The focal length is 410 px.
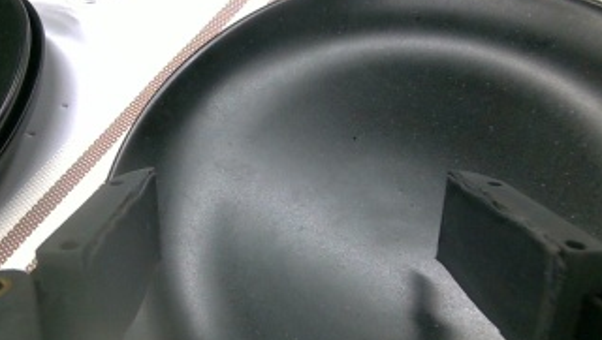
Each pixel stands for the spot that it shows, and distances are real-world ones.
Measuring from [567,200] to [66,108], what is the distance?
229mm

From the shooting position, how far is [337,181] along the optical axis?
0.158 metres

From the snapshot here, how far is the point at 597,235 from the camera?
0.441 feet

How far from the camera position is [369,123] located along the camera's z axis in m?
0.168

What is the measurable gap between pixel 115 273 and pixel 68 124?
16.5 centimetres

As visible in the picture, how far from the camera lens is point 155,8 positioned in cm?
23.9

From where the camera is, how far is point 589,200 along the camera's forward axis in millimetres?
140

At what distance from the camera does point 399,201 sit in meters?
0.151

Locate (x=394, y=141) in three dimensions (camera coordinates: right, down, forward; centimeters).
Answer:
(3.6, -1.1, 16.3)

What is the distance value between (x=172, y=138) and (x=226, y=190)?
32mm

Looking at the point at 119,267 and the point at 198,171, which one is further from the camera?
the point at 198,171

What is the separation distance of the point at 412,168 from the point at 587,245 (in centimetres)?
8.8

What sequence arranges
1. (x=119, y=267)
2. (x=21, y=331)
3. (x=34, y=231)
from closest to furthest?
(x=21, y=331), (x=119, y=267), (x=34, y=231)

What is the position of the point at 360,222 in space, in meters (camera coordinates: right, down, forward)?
(0.021, 0.019, 0.150)

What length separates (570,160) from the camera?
0.483 feet

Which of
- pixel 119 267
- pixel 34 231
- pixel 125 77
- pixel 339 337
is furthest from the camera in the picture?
pixel 125 77

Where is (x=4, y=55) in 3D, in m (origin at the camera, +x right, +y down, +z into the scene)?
(-0.156, -0.060, 0.200)

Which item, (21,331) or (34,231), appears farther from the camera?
(34,231)

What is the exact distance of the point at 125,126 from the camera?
7.77 inches

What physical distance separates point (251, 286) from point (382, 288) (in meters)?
0.045

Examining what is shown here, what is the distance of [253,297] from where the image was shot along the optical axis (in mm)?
141

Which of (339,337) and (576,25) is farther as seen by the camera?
(576,25)

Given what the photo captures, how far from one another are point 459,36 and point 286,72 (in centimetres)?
7.3
